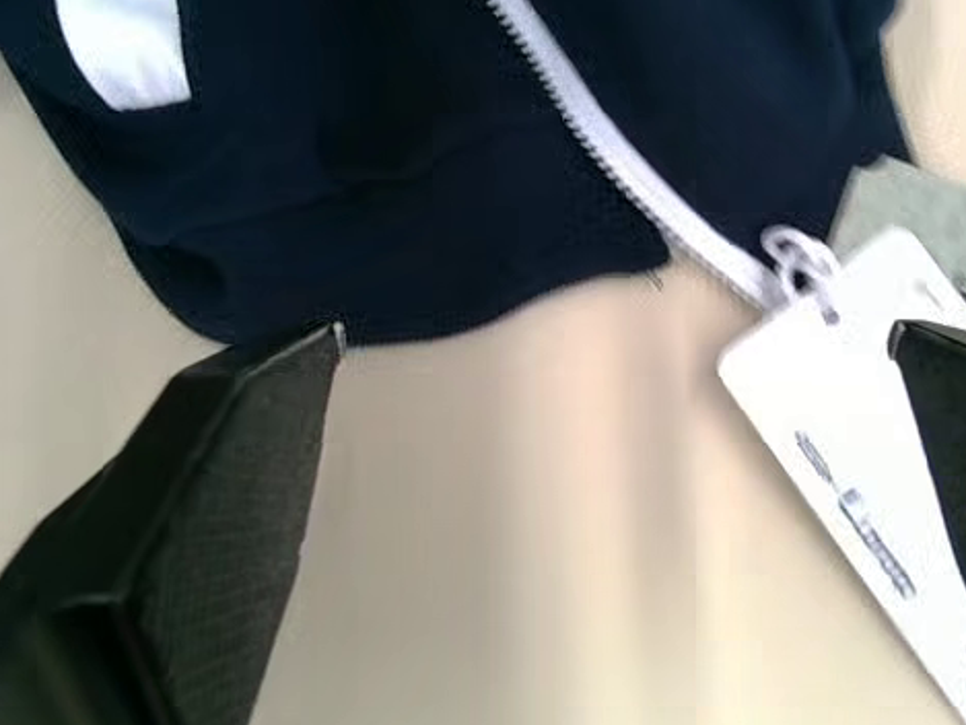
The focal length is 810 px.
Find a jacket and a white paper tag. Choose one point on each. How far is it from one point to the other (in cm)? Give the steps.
Jacket: at (396, 60), depth ≈ 19.2 cm
White paper tag: at (796, 365), depth ≈ 19.5 cm
Difference in the image plane ≈ 12.0 cm
Depth difference = 19.5 - 19.2 = 0.3 cm
Distance = √(difference in the image plane² + depth difference²) = √(12.0² + 0.3²) = 12.0 cm
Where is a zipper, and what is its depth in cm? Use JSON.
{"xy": [750, 279], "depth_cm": 20.0}
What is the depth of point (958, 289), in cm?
20.0
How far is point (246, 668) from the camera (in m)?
0.071
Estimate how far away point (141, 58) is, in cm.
18.1
